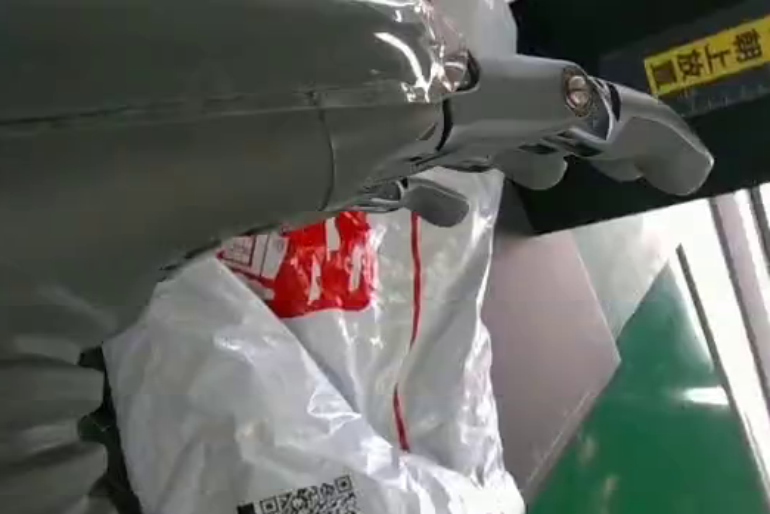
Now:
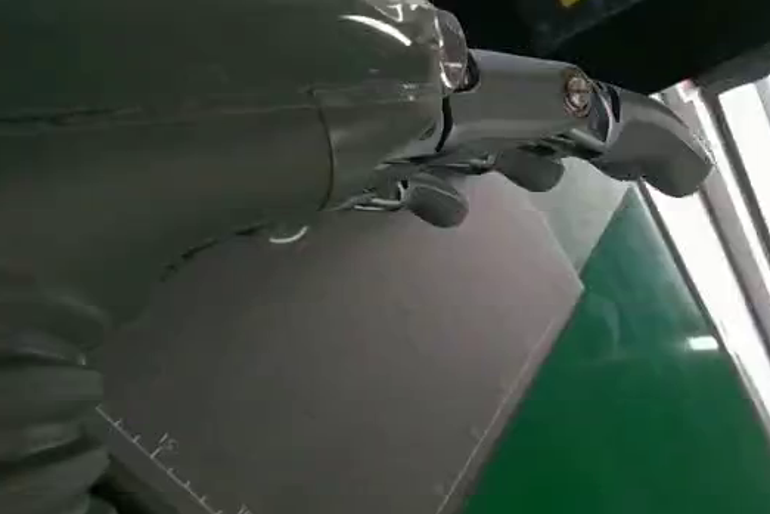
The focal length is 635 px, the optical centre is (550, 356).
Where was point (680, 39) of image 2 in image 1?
[769, 143]
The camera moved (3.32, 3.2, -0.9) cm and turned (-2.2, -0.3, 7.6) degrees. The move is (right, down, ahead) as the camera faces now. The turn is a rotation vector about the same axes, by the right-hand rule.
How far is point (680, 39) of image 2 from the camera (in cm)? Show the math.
Match in image 1: (769, 143)
Lens distortion: small
Corrected for the turn = (769, 143) rotated by (2.2, 0.3, -7.6) degrees = (744, 87)
Shift in x = 744 - 680 = 64 px
Pixels from centre = 744 - 550 = 194 px
Depth = (focal length × move right - pixels from centre × move ahead) / shift = (635 × 3.32 - 194 × (-0.9)) / 64 = (2108.2 - (-174.6)) / 64 = 2282.8 / 64 = 35.7 cm
